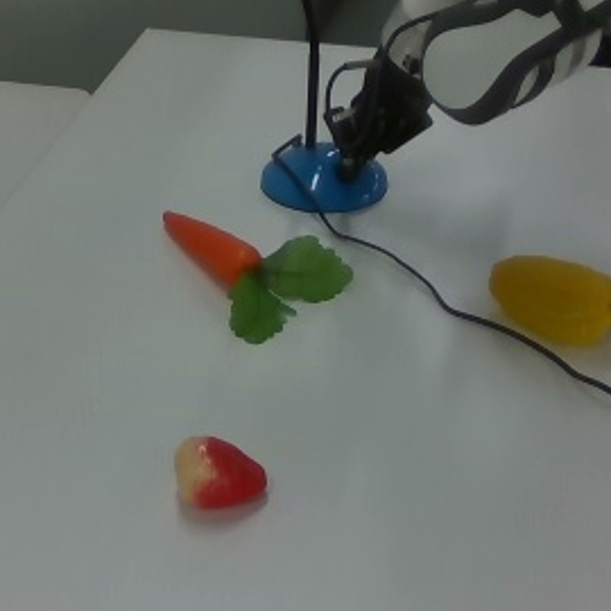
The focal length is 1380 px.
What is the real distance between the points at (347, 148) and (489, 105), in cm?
26.7
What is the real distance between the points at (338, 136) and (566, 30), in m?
0.332
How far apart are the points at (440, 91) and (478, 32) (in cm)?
6.0
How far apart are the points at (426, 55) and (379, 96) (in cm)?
17.4
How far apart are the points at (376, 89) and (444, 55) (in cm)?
19.3
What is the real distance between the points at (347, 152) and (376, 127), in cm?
4.6
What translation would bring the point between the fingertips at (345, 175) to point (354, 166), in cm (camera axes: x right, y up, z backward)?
0.5, 0.5, 3.0
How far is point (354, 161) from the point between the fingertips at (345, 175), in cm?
3.3
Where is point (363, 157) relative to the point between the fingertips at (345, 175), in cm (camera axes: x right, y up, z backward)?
1.3, 1.2, 4.1
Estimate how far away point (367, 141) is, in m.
1.401
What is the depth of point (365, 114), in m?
1.368
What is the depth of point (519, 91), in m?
1.144
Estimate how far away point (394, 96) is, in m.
1.333
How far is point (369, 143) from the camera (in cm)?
140.6
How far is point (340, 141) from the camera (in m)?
1.392
